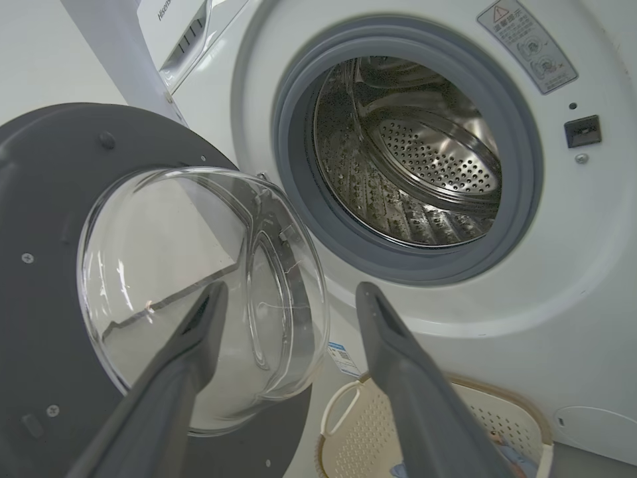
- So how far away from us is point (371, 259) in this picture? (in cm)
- Roughly 50.1 centimetres from the viewpoint.
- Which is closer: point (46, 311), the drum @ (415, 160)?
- Point (46, 311) is closer.
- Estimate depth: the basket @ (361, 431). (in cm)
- Close to 54.9 centimetres.
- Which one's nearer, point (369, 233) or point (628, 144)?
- Point (628, 144).
